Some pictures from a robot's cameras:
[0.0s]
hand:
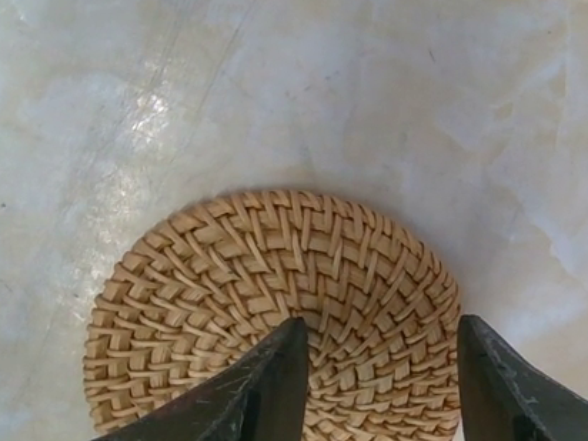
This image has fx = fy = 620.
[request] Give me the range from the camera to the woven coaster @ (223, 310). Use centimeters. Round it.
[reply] 15 cm
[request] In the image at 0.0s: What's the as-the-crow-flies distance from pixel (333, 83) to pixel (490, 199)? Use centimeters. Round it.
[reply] 5 cm
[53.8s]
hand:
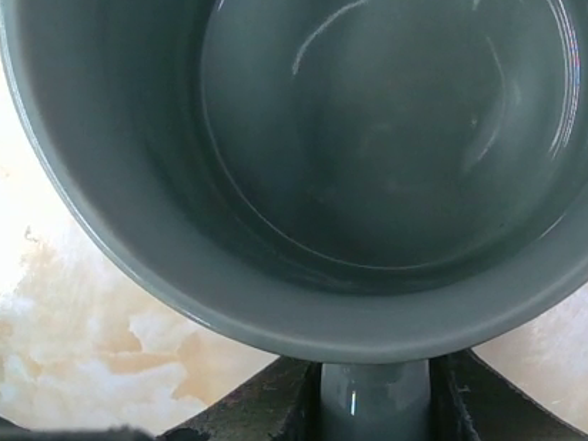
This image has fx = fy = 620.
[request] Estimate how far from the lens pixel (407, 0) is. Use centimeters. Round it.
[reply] 16 cm
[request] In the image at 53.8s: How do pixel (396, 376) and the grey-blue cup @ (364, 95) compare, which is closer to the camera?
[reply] Pixel (396, 376)
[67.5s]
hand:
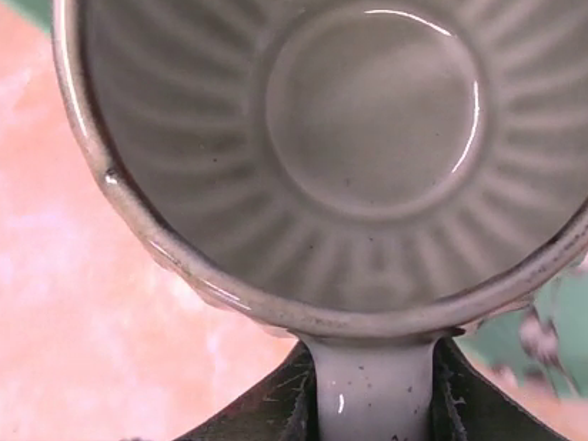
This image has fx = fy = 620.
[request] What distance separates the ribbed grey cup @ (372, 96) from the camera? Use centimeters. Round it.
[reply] 14 cm
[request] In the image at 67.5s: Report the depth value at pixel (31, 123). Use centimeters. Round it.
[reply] 24 cm
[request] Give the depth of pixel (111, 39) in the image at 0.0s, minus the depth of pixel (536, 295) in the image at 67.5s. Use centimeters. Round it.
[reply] -7 cm
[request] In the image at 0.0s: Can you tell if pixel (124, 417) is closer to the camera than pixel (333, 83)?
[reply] No
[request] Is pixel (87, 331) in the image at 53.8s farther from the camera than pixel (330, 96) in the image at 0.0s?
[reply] Yes
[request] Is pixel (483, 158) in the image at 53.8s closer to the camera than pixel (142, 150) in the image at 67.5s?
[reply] No
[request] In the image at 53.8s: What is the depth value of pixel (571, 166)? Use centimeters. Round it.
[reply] 13 cm
